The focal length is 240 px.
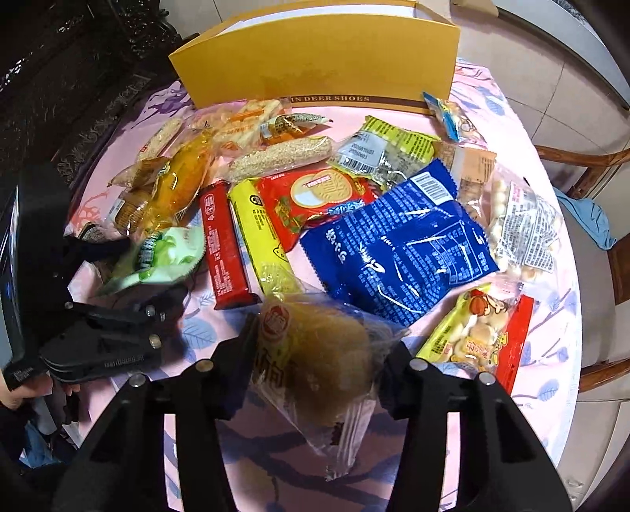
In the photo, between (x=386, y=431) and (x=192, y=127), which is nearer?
(x=386, y=431)

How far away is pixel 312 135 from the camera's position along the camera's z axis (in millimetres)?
229

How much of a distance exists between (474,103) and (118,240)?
452mm

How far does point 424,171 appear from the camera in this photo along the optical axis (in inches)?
6.03

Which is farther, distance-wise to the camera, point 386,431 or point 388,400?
point 386,431

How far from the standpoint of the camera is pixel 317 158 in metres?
0.191

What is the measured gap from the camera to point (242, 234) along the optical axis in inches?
6.79

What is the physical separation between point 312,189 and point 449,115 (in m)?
0.162

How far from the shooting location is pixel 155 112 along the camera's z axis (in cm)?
35.8

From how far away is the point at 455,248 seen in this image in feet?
0.421

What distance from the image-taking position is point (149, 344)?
0.367 ft

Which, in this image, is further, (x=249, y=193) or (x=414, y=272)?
(x=249, y=193)

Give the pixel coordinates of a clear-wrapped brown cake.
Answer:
(322, 354)

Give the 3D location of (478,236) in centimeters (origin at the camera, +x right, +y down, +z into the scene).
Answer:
(10.4, -1.3, 12.6)

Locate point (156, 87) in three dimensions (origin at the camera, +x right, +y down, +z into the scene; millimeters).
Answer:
(-385, -420, 388)

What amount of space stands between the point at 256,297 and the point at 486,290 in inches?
5.96

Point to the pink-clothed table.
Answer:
(551,354)

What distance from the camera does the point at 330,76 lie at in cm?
20.5

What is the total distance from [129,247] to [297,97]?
0.795ft
